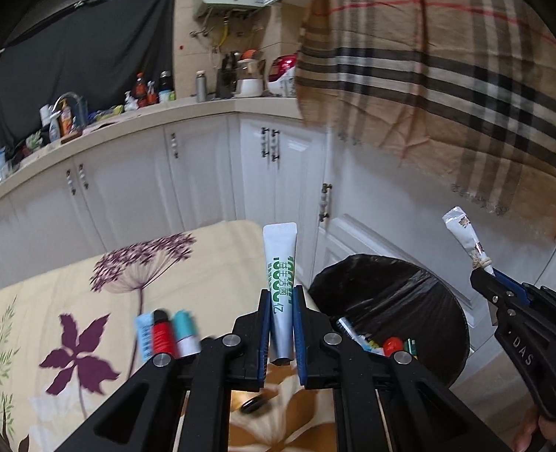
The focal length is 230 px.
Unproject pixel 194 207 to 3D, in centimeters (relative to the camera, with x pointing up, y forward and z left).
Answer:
(9.8, 108.7, 42.1)

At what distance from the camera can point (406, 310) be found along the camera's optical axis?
345mm

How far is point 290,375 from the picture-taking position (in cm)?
15.4

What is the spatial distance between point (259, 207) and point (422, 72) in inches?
35.72

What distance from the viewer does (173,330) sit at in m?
0.177

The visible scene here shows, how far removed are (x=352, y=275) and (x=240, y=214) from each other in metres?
0.953

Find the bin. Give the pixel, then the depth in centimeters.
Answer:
(397, 287), 36.9 centimeters

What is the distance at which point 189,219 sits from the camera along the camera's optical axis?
110.7cm

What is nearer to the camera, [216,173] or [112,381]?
[112,381]

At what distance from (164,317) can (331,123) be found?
490mm

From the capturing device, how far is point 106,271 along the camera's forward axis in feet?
0.820

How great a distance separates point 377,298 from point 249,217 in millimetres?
932

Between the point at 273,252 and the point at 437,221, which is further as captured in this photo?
the point at 437,221

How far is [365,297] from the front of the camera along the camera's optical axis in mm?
401

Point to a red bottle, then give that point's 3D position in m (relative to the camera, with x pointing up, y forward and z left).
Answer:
(162, 334), at (-0.093, 0.164, 0.102)

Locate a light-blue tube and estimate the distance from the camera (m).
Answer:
(144, 337), 0.164 m

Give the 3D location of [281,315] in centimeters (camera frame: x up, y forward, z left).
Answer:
(-4.4, 10.6, -0.1)

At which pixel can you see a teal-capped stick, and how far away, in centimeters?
(186, 332), 17.5 centimeters

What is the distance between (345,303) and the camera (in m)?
0.397

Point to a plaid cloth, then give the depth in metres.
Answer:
(445, 84), 0.220 metres

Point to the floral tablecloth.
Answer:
[74,287]

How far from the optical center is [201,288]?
23.5 centimetres

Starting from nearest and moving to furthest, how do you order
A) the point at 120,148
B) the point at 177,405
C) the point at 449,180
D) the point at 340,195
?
the point at 177,405
the point at 449,180
the point at 340,195
the point at 120,148
